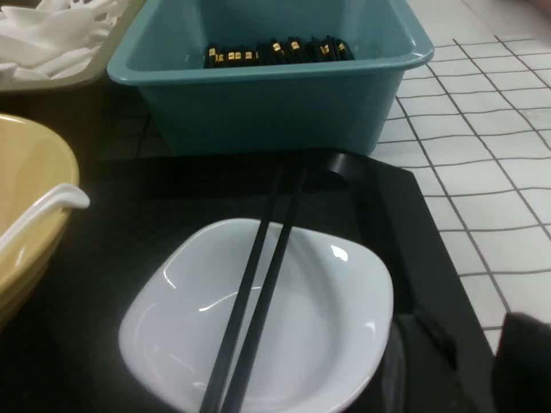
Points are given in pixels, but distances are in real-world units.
Pixel column 401, row 41 is how far from pixel column 395, row 139? Answer: ~3 in
Pixel column 461, row 97 is how far from pixel column 72, row 109? Answer: ~14 in
Pixel column 118, row 183 is how far from pixel column 539, row 343? Answer: ~14 in
